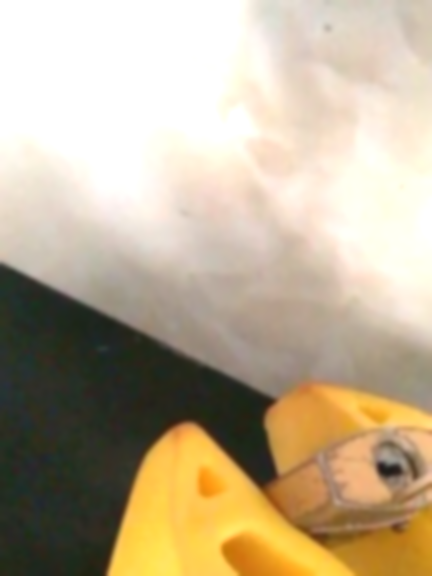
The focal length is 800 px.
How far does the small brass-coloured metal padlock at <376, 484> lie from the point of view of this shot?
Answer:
11.1 cm
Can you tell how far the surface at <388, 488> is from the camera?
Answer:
11.3 cm
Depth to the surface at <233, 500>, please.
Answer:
11.1 cm
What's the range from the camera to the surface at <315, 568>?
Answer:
10.4 cm
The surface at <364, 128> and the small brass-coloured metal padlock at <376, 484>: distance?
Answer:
5.5 cm
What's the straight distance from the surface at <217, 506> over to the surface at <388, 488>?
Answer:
2.6 cm
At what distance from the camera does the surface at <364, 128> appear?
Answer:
12.8 cm
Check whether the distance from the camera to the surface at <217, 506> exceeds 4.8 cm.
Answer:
yes
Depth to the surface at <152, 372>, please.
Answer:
18.1 cm
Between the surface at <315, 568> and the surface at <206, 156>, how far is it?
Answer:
7.3 cm
